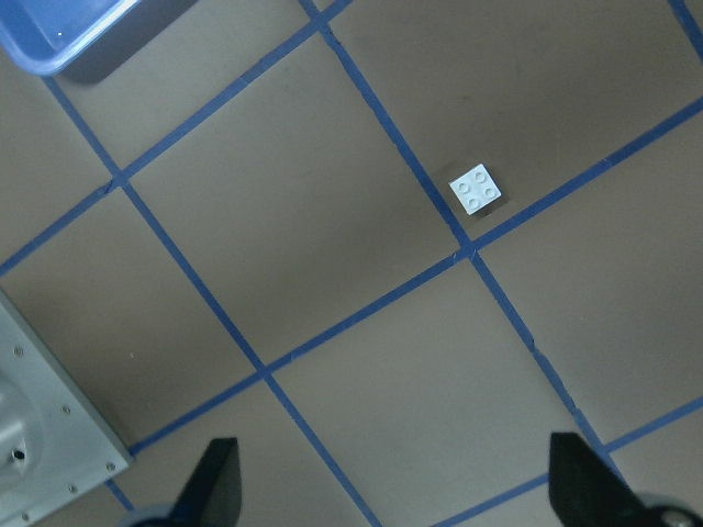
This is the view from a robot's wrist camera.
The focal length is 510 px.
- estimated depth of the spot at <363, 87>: 17 inches
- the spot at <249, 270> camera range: 20 inches
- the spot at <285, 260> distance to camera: 19 inches
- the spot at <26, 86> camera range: 19 inches
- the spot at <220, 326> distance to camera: 20 inches
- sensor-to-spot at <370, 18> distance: 17 inches
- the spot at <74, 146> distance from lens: 19 inches
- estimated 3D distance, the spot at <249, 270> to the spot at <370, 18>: 10 inches
